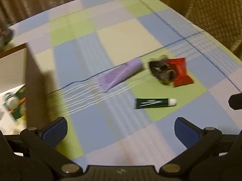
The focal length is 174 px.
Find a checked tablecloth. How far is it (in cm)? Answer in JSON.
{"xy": [125, 40], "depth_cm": 48.5}
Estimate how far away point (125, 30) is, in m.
0.517
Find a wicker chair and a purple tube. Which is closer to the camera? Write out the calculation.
Wicker chair: pixel (229, 6), depth ≈ 70.7 cm
Purple tube: pixel (121, 74), depth ≈ 38.4 cm
Depths: 38.4 < 70.7
Closer to the camera: purple tube
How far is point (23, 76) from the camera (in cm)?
39.1
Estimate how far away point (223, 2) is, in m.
0.734
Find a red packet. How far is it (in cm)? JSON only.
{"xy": [180, 72], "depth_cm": 35.9}
